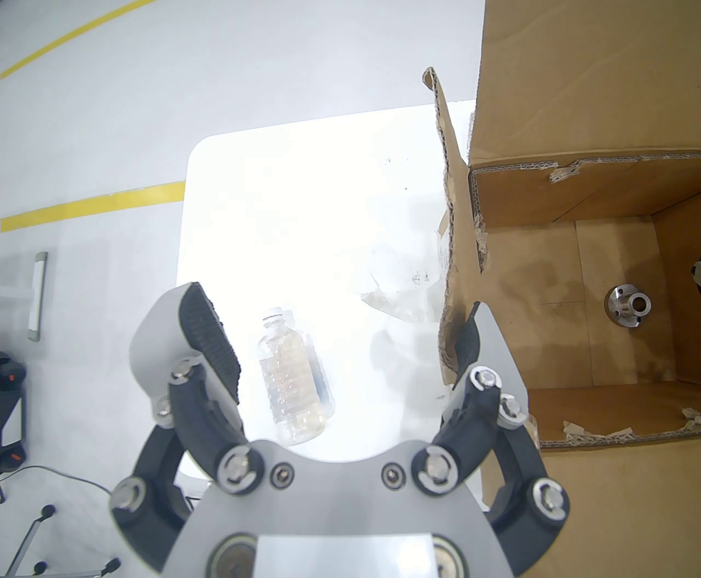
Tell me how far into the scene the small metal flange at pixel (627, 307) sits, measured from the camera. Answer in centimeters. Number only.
30.4
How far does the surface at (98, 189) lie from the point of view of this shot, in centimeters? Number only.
131.7
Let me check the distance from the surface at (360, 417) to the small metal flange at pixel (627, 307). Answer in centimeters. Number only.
37.7
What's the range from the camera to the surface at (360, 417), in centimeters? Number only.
36.9
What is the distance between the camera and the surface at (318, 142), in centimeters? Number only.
43.6
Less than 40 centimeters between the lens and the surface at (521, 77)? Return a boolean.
true
